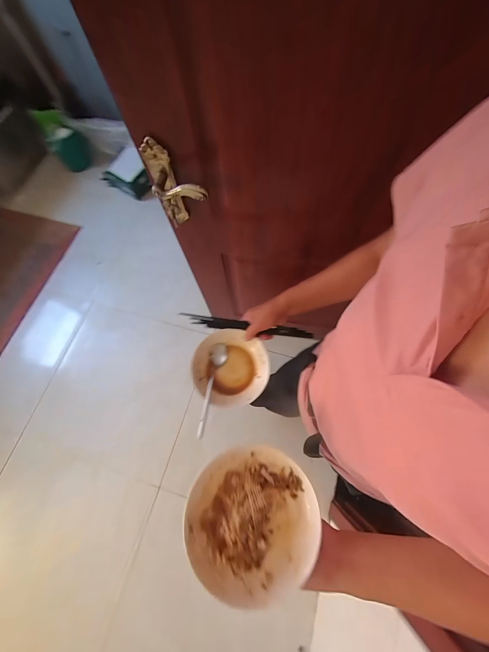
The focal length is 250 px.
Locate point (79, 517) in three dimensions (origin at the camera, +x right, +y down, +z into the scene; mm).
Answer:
(-895, 1039, 1376)

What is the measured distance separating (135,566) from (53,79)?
308.4 cm

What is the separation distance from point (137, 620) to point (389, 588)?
57.33 inches

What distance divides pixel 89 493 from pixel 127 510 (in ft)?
0.79

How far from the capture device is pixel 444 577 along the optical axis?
0.962 feet

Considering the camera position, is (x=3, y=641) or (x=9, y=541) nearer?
(x=3, y=641)

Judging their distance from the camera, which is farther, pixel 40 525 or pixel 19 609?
pixel 40 525

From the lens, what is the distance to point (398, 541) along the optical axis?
1.074 ft

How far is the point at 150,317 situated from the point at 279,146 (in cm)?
142.7

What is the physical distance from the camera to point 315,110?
0.34 m

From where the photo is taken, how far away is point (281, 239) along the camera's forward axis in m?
0.71

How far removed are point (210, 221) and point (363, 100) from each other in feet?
1.29

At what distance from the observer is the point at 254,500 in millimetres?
334

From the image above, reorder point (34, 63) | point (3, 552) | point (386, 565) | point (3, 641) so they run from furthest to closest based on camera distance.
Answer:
point (34, 63), point (3, 552), point (3, 641), point (386, 565)

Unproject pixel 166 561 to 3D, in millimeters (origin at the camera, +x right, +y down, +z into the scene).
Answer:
(-399, 1207, 1297)

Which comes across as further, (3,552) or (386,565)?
(3,552)

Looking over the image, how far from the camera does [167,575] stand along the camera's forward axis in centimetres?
126.1

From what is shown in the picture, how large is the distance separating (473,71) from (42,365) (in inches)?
85.08

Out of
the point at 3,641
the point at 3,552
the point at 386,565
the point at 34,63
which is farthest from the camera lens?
the point at 34,63

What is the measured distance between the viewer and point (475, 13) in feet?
0.94

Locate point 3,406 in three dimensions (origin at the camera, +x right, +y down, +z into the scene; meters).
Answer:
(-1.413, 0.471, 1.484)

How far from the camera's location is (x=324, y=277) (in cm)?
48.0

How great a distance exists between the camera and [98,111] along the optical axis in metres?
2.03
